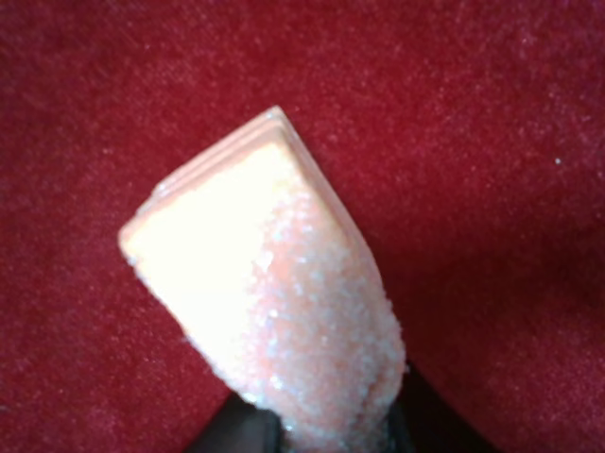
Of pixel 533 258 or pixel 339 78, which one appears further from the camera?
pixel 533 258

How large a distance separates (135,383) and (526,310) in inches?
3.83

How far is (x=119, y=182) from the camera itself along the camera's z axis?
0.388 ft

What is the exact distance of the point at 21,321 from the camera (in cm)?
12.8

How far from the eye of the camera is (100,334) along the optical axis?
0.429 feet

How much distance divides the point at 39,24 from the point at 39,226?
4.1 centimetres

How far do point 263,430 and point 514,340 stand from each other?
90 millimetres

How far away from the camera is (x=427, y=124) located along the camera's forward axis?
0.12 meters

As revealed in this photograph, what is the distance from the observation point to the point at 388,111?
0.12 metres

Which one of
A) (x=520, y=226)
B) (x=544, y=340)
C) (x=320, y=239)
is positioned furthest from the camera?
(x=520, y=226)

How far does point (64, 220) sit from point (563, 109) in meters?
0.11

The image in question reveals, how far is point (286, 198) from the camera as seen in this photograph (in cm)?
8.3

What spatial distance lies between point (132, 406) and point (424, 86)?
10.0 cm

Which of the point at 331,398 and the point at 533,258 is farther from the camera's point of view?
the point at 533,258

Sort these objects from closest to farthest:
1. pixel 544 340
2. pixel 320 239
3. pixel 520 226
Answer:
1. pixel 320 239
2. pixel 544 340
3. pixel 520 226

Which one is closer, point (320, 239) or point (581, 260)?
point (320, 239)

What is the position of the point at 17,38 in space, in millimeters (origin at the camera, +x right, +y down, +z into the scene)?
(-52, -35, 106)

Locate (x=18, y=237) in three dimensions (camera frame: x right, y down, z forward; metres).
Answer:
(-0.059, 0.002, 0.121)

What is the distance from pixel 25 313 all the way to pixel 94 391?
38 millimetres

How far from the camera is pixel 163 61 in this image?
0.11 metres

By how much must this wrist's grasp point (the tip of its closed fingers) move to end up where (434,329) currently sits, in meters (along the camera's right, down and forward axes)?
(0.028, -0.006, 0.022)

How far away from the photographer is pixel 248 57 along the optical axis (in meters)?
0.11

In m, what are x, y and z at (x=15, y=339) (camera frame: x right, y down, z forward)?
(-0.064, 0.025, 0.130)

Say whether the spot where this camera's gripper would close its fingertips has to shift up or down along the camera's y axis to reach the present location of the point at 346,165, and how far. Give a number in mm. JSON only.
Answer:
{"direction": "up", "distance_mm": 44}

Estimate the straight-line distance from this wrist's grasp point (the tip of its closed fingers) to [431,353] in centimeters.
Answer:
3.8

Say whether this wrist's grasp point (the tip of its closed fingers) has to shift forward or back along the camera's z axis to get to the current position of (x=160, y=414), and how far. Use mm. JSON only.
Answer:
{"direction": "forward", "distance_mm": 22}

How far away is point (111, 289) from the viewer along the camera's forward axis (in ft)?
0.42
